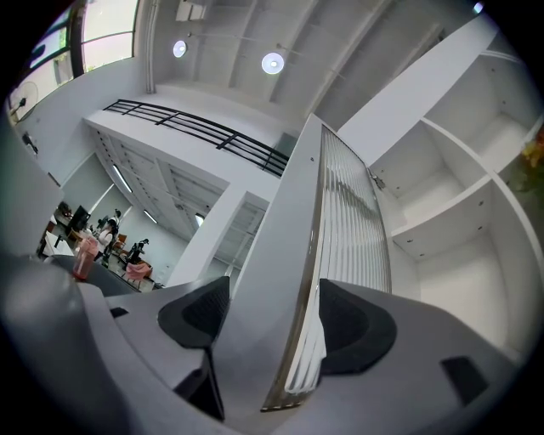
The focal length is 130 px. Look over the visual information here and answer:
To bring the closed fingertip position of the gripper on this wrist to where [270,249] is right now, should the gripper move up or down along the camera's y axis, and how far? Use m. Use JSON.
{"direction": "up", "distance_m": 0.027}

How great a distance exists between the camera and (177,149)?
4.506 ft

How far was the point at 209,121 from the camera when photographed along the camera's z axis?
6.898ft

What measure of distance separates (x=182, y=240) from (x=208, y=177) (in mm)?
4950

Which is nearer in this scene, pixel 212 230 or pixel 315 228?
pixel 315 228

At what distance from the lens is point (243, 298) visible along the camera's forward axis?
7.7cm

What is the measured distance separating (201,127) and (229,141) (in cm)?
75.1

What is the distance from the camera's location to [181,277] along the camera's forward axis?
2.764ft

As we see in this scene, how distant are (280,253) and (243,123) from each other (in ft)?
12.153

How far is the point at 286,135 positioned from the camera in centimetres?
319.2

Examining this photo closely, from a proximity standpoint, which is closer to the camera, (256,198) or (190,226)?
(256,198)

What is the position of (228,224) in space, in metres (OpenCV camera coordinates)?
(-0.469, 0.083, 1.275)

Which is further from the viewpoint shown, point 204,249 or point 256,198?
point 256,198

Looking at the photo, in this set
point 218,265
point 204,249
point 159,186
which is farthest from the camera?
point 218,265

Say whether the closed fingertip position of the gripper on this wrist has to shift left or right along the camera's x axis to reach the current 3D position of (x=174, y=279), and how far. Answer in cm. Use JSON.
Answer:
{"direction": "left", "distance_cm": 78.3}

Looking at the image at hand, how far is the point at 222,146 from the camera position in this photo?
1896mm

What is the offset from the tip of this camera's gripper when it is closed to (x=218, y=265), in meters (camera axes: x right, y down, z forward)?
(-2.433, 2.088, 5.051)

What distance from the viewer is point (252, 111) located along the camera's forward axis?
295.2 centimetres

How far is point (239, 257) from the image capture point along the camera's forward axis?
430.4 cm

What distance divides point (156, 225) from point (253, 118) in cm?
593.8

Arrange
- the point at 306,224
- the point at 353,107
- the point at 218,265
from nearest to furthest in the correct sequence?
the point at 306,224 → the point at 353,107 → the point at 218,265

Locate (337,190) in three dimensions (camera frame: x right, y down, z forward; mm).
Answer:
(81, -33, 154)

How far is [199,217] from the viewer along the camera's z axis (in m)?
2.411

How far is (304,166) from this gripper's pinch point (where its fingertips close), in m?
0.125

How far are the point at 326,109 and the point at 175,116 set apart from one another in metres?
4.118

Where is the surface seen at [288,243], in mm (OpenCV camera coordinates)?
(12, 22, 104)

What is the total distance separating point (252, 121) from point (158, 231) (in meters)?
5.871
